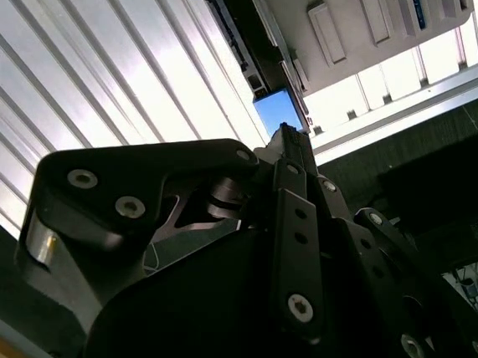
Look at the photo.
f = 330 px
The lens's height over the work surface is 338 millimetres.
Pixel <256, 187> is 241 millimetres above the work surface.
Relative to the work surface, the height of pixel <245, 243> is 273 millimetres.
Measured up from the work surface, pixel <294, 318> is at 296 millimetres.
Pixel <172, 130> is 0 millimetres above the work surface.
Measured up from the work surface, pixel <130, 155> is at 258 millimetres.
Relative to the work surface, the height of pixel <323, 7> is 17 millimetres.
